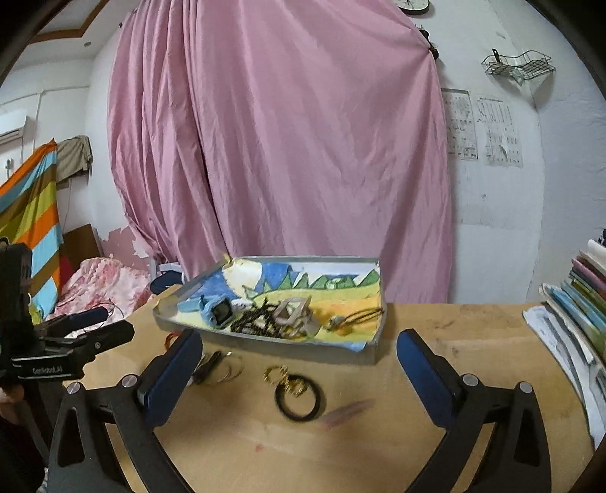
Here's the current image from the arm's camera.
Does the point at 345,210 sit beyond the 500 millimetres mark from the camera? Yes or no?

Yes.

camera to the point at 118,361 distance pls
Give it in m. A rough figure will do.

0.26 metres.

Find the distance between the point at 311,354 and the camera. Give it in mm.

246 millimetres.

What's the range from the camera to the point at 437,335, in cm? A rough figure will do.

25 centimetres.

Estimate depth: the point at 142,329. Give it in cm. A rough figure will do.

34 centimetres.

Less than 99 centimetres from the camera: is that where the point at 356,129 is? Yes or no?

Yes.

